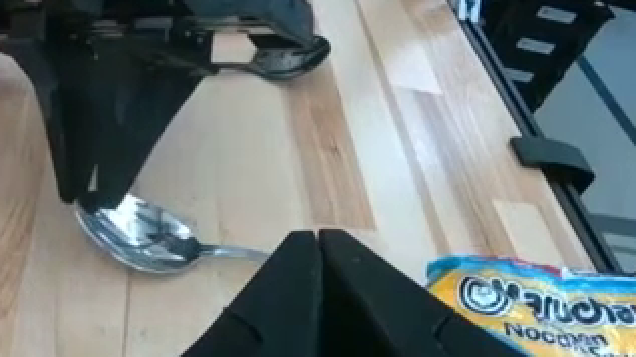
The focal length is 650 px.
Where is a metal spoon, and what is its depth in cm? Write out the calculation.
Pixel: (133, 229)
Edges: (156, 271), (178, 220)
Span in the image = √((178 - 156)² + (271 - 220)²) = 56 px
Actual span ≈ 2.6 cm
Depth = focal length · actual span / span in the image = 650 · 2.6 / 56 = 30.2 cm
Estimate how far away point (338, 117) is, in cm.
41.9
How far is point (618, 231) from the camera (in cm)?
186.4
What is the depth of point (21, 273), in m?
0.28
